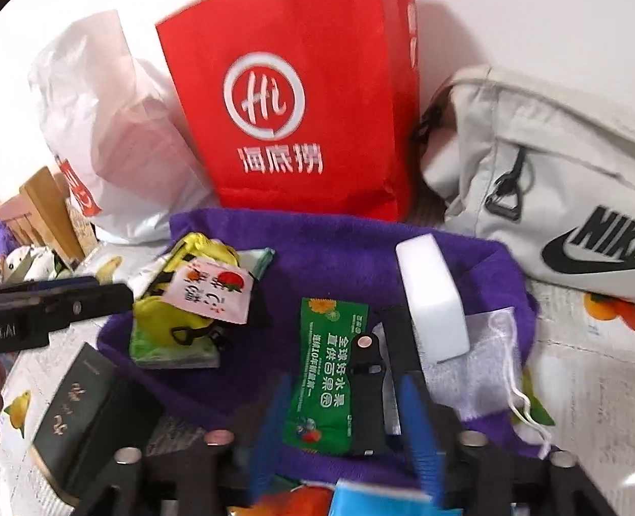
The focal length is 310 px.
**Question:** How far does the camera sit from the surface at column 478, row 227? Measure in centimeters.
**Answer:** 24.7 centimetres

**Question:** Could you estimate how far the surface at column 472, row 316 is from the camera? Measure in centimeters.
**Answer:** 20.0 centimetres

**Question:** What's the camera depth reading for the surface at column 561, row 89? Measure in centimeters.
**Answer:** 16.7 centimetres

